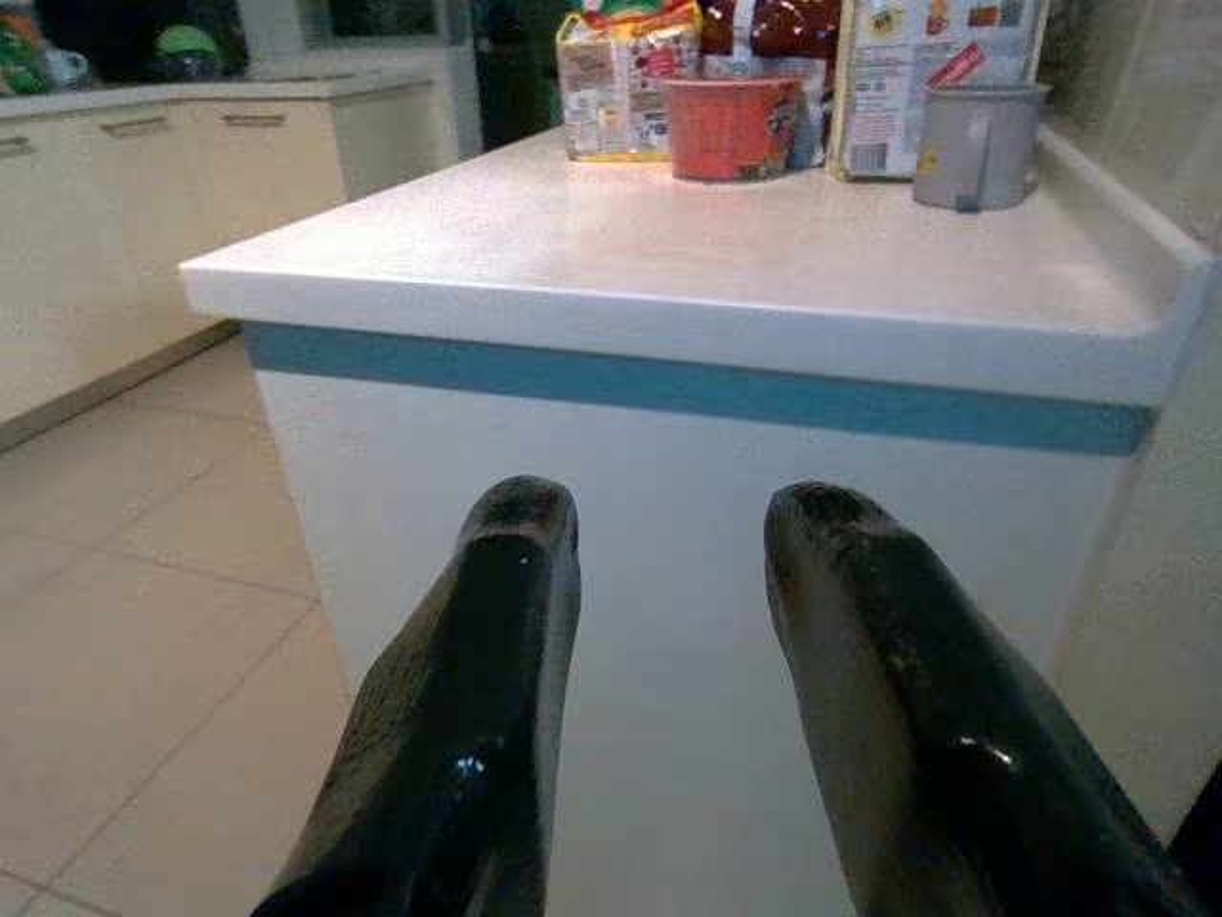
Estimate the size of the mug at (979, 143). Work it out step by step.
Actual span ≈ 7.6 cm
Edge pixels: (923, 135), (1031, 152)
Span in the image = √((1031 − 923)² + (152 − 135)²) = 109 px
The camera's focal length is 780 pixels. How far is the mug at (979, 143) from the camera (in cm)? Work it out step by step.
Distance from the camera = focal length × actual span / span in the image = 780 × 7.6 / 109 = 54.4 cm
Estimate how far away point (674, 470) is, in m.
0.478
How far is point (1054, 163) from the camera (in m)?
0.587
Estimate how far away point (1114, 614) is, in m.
0.435
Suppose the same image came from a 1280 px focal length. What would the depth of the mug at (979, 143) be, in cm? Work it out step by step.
Distance from the camera = focal length × actual span / span in the image = 1280 × 7.6 / 109 = 89.2 cm
